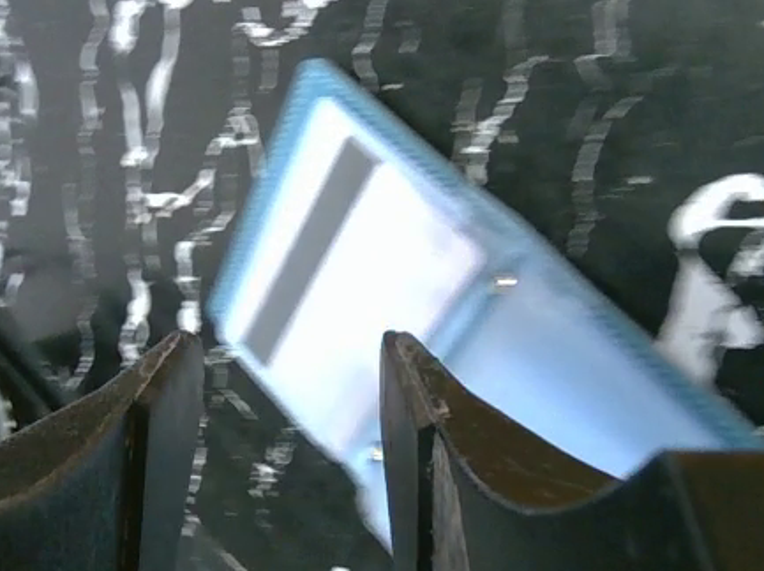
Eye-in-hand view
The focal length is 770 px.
Input: Give me the side offset to the thin credit card, measured from the fingertips.
Output: 2.2 centimetres right.
Input: What is the depth gap between the gripper fingertips and the thin credit card, along the approach direction only?
Output: 4.8 centimetres.
